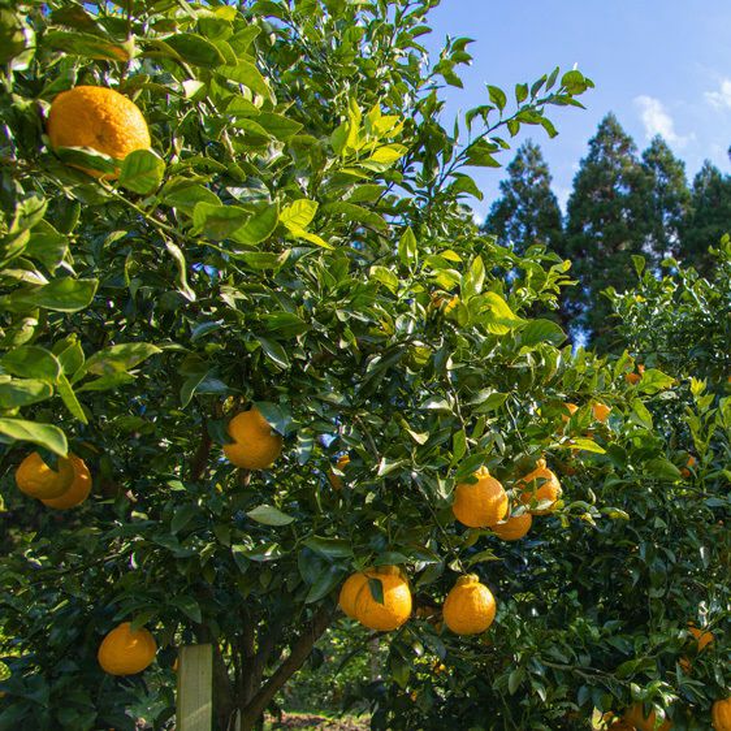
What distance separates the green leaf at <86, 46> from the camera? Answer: 101.3 centimetres.
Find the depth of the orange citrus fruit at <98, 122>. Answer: 102.0 centimetres.
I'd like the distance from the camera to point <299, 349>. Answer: 127.7 centimetres.
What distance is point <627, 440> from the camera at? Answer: 149.0 centimetres.
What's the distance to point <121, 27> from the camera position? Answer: 104.3 centimetres.
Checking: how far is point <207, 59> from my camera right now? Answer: 104.6 centimetres.
